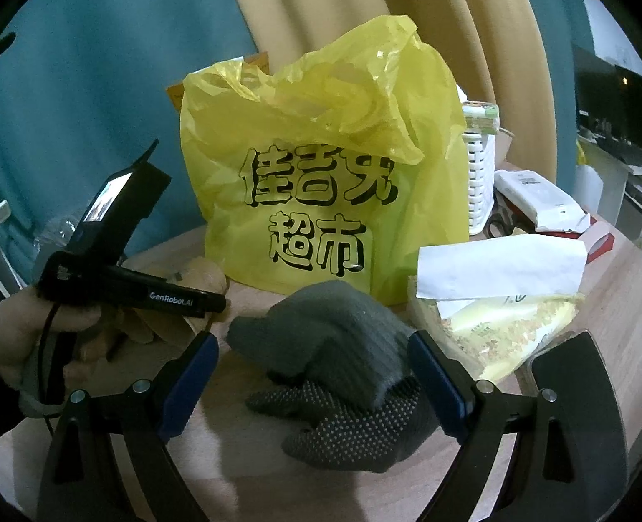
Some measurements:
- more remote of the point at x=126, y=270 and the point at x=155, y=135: The point at x=155, y=135.
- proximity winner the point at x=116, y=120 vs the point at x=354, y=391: The point at x=354, y=391.
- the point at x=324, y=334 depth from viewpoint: 6.0 inches.
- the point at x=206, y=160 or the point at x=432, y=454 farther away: The point at x=206, y=160.
